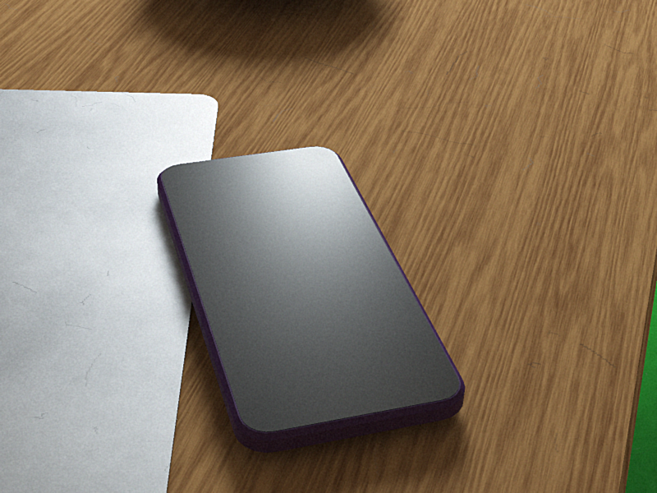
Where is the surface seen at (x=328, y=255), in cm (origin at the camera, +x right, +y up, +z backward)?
(0.0, -0.3, -42.8)

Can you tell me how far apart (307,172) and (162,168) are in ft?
0.195

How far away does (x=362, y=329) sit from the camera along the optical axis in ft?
1.302

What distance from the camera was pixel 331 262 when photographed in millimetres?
425

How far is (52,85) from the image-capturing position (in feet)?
1.765

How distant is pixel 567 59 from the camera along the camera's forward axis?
572 mm

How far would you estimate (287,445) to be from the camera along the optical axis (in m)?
0.361

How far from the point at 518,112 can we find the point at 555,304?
0.429 feet

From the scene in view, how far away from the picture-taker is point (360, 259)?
42.7cm

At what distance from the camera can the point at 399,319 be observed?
401 mm

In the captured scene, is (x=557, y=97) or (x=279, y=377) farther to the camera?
(x=557, y=97)

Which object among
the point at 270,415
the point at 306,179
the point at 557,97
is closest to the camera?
the point at 270,415

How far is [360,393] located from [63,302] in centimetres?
11.1

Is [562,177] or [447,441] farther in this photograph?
[562,177]

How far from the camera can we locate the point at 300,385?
1.230ft

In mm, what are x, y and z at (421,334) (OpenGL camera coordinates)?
(30, -28, -396)

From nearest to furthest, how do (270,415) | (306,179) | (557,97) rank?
(270,415)
(306,179)
(557,97)

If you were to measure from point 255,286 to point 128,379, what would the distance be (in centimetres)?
5.5

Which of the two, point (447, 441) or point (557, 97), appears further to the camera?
point (557, 97)

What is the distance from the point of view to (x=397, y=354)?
1.272 ft

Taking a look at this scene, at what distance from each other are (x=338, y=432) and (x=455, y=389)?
0.039 meters

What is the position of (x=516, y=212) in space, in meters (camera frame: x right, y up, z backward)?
(0.072, 0.013, -0.472)

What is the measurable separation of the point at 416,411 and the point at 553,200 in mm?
143
